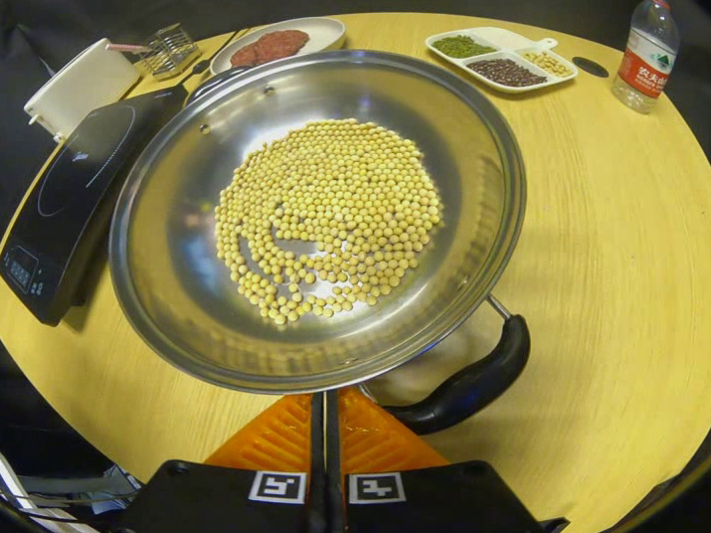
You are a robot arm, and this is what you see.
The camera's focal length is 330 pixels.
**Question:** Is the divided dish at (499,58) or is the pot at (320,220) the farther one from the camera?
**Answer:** The divided dish.

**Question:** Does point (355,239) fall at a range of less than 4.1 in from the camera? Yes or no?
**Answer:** No.

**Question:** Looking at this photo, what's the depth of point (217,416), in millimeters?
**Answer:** 193 mm.

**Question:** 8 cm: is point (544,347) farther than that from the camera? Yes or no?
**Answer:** Yes.

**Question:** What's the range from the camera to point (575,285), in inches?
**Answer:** 7.1 in.

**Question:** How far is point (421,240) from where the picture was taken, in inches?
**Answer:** 7.4 in.

